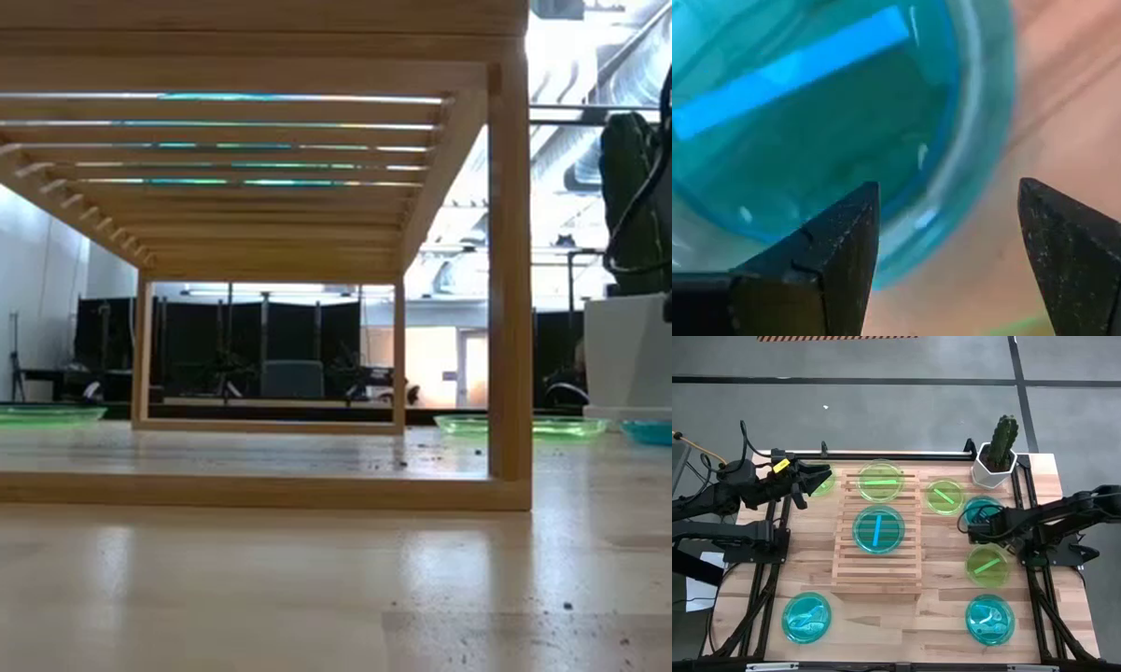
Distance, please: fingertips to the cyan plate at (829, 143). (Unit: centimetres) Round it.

5 centimetres

